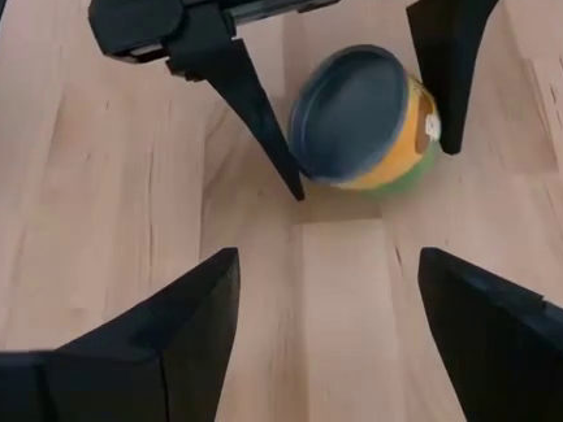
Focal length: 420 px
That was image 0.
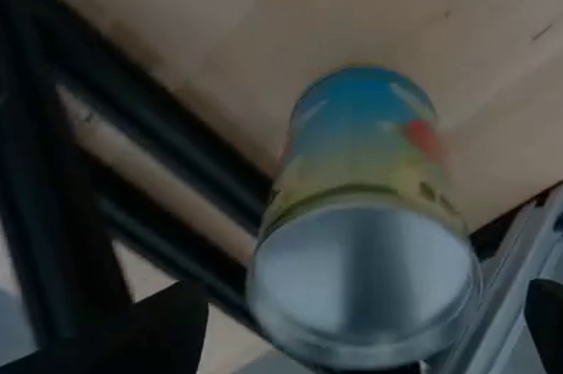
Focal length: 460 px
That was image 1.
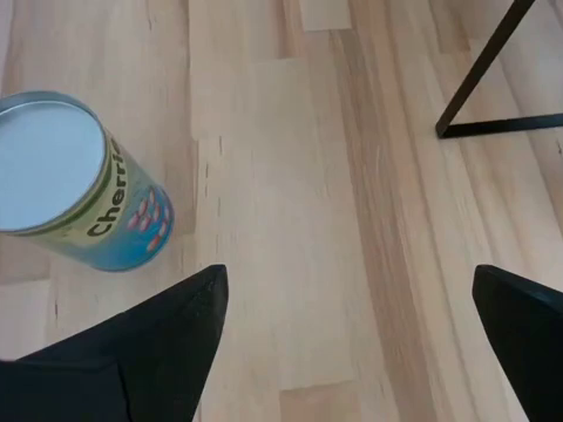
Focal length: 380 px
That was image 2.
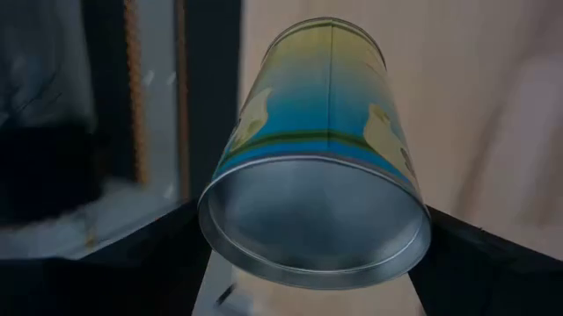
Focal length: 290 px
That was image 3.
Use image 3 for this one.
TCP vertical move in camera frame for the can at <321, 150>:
up
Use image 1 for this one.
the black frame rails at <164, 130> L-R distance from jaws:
left 0.089m
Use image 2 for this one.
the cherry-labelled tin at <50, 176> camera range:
0.162m
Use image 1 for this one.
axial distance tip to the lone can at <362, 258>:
0.041m
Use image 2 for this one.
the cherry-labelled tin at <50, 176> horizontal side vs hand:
left
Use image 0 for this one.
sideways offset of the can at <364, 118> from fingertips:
right 0.018m
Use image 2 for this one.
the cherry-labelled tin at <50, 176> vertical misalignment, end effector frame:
up 0.014m
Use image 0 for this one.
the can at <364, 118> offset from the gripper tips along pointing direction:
0.082m
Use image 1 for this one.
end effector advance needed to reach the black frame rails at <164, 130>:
0.119m
